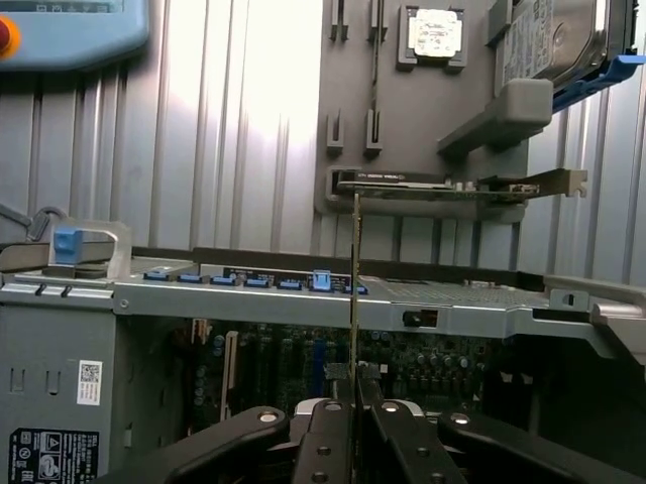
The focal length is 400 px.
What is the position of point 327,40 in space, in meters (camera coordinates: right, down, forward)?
(0.006, -0.198, 0.379)

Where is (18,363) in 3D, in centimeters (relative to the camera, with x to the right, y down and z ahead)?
(-17.2, 6.6, 22.3)

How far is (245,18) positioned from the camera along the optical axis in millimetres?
380

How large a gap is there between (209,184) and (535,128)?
277 millimetres

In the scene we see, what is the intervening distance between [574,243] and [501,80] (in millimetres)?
178

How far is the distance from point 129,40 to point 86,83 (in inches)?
2.74

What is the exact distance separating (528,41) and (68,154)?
1.383 ft

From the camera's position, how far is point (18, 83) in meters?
0.373

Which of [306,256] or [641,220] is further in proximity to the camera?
[641,220]

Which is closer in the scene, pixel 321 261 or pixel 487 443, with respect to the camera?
pixel 487 443

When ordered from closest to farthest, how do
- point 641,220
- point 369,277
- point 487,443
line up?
point 487,443, point 369,277, point 641,220

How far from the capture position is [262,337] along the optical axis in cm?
37.2

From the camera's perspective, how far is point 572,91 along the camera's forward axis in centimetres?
27.4

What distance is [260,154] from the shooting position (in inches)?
15.02

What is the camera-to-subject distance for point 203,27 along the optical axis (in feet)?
1.244

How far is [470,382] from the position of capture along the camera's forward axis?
0.378m

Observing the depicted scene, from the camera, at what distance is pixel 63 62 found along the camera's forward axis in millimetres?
341
